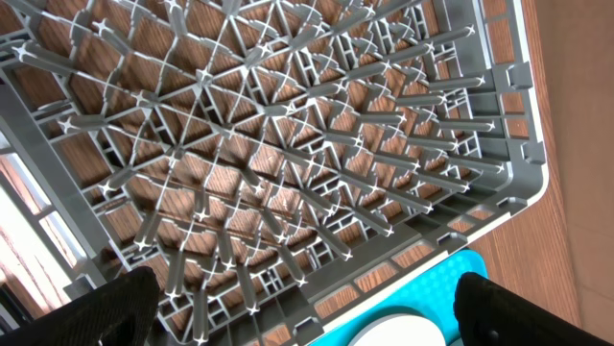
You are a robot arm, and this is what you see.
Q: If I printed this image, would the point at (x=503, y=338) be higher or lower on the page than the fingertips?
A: lower
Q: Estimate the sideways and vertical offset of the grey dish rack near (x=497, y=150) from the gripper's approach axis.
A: right: 25.6 centimetres / down: 8.3 centimetres
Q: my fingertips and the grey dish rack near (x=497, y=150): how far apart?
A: 41.8 centimetres
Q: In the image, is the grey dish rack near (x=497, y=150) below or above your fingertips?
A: above
